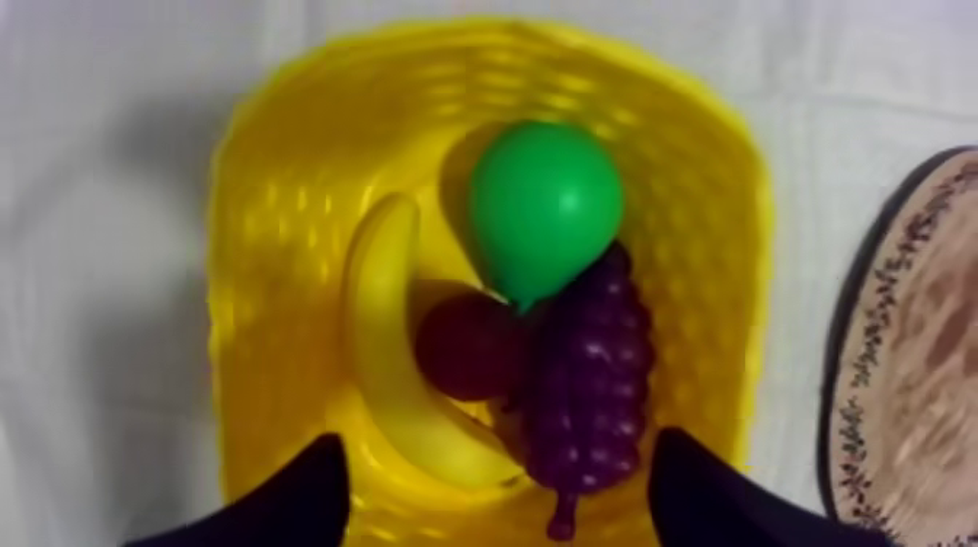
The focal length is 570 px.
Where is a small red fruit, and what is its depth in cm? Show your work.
Location: (467, 345)
Edges: (421, 322), (520, 372)
Size in the image = √((520 − 421)² + (372 − 322)²) = 111 px
True size ≈ 5.1 cm
Distance = focal length × true size / size in the image = 570 × 5.1 / 111 = 26.2 cm
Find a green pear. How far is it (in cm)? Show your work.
Location: (542, 211)
Edges: (488, 148), (587, 266)
Size in the image = √((587 − 488)² + (266 − 148)²) = 154 px
True size ≈ 6.4 cm
Distance = focal length × true size / size in the image = 570 × 6.4 / 154 = 23.7 cm
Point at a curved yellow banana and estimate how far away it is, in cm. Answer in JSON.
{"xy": [374, 349], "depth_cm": 25.1}
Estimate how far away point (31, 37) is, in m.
0.247
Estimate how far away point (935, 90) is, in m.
0.269
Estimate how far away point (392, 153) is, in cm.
25.0
